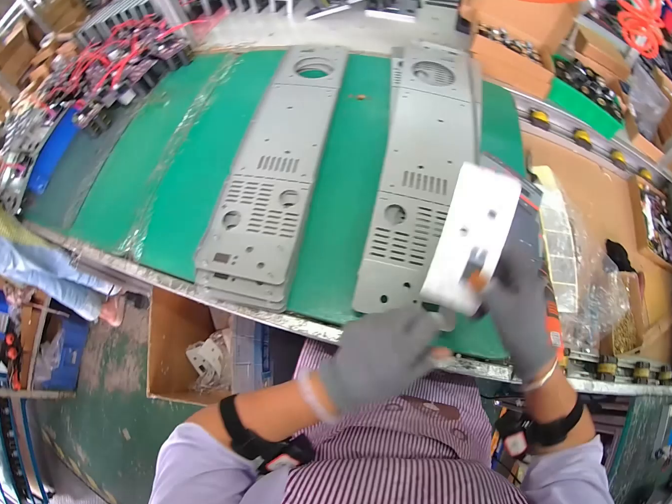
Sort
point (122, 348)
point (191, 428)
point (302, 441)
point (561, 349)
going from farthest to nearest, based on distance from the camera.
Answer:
point (122, 348), point (561, 349), point (302, 441), point (191, 428)

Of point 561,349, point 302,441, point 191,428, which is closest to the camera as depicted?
point 191,428

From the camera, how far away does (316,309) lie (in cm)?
44.0

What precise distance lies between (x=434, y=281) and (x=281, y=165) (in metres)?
0.312

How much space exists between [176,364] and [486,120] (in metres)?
1.065

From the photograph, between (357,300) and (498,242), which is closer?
(498,242)

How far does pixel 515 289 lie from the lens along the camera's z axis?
247 mm

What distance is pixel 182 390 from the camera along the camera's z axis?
812 millimetres

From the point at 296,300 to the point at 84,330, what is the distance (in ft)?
5.018

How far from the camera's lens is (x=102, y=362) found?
1.125 m

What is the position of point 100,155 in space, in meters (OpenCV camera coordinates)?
(-0.588, -0.254, 0.574)

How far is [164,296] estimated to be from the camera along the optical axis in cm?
82.1

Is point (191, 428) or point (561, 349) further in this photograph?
point (561, 349)

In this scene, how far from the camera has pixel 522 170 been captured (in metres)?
0.501

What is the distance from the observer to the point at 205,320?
1.065 meters

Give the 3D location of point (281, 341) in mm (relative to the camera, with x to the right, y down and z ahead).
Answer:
(-110, 183, 598)

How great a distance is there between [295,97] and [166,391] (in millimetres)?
861

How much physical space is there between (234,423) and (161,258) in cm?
34.9

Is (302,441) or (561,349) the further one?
(561,349)

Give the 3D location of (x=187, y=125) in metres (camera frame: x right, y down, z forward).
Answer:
(-0.323, -0.285, 0.576)

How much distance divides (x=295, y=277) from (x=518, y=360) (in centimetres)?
31.7

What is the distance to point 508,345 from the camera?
25.1cm

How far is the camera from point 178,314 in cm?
90.0
